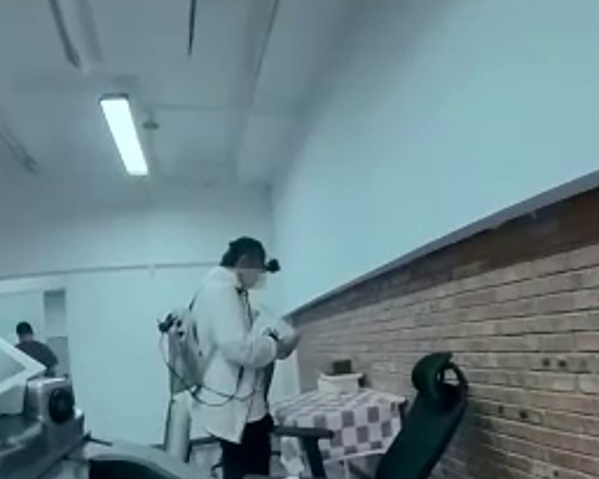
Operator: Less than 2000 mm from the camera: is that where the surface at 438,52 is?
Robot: Yes.
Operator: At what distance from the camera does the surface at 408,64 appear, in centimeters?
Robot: 148.8 cm.
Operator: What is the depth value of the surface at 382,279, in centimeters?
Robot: 192.1 cm.
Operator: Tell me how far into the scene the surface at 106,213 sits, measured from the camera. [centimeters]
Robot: 421.4 cm.
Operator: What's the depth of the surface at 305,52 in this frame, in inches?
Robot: 103.5 in.
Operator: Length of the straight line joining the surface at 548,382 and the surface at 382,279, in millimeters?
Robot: 1176 mm.
